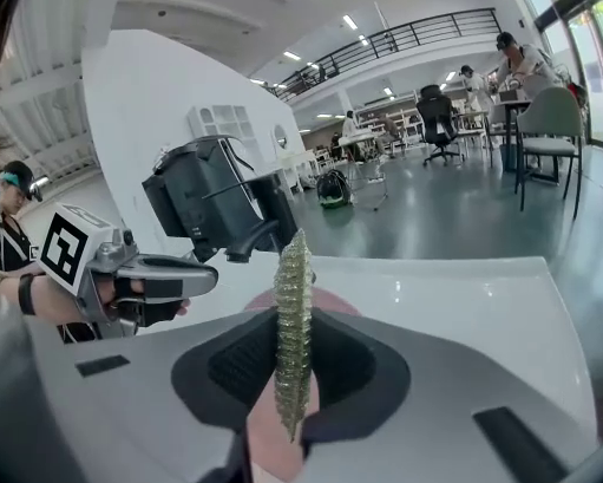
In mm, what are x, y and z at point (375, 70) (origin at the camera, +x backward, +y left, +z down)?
(-3272, -2050, -4498)

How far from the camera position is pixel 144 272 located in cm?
14.1

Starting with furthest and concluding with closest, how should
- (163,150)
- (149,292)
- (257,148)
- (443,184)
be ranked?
(257,148) → (443,184) → (163,150) → (149,292)

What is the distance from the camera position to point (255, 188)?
0.731ft

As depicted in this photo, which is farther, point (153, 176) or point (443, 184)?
point (443, 184)

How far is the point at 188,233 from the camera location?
4.141 feet

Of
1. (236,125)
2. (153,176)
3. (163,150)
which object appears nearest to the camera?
(163,150)

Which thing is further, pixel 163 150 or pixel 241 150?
pixel 241 150

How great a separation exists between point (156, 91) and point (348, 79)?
477.9cm

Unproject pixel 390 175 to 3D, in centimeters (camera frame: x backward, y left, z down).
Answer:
(-244.9, -137.5, -99.2)

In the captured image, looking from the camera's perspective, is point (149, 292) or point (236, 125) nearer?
point (149, 292)

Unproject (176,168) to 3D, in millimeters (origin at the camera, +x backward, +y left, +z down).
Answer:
(-1006, 871, -490)

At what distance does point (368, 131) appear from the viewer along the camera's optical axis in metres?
1.437

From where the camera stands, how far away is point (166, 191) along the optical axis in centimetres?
132.1

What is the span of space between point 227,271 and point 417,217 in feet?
4.424

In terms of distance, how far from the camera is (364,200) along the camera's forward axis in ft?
6.115

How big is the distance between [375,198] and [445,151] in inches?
66.62

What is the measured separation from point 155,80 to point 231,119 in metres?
1.242

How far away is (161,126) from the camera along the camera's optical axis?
60.91 inches

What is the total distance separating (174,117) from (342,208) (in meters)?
2.466

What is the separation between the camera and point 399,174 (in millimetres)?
2327

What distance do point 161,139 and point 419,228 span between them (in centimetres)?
279.3

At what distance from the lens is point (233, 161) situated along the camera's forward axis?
3.906 ft
